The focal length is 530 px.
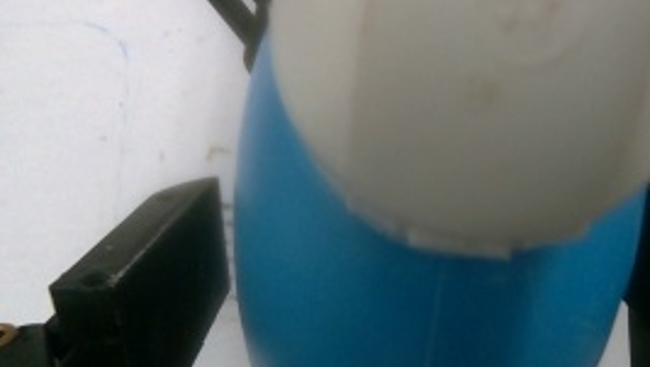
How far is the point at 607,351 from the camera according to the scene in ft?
0.93

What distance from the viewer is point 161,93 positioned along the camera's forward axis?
339mm

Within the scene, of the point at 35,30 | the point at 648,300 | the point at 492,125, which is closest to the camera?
the point at 492,125

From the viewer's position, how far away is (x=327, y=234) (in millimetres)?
74

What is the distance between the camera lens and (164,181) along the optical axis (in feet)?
1.08

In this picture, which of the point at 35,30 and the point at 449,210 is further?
the point at 35,30

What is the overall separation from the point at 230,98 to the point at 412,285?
278 millimetres

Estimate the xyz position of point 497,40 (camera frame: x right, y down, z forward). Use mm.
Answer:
(20, -17, 61)

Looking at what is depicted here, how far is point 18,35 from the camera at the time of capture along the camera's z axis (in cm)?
35.6

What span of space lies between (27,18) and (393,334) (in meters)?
0.37

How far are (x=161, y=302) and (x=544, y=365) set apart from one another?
0.06 metres

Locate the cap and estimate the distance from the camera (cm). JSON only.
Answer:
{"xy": [488, 59], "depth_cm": 6.1}

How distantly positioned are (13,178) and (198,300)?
301mm

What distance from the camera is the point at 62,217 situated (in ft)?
1.09

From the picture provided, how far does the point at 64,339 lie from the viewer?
7.2cm

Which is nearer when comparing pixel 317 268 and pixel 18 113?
pixel 317 268

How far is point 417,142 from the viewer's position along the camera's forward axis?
0.06m

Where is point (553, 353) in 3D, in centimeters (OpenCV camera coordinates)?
(3.5, 2.6, 7.7)
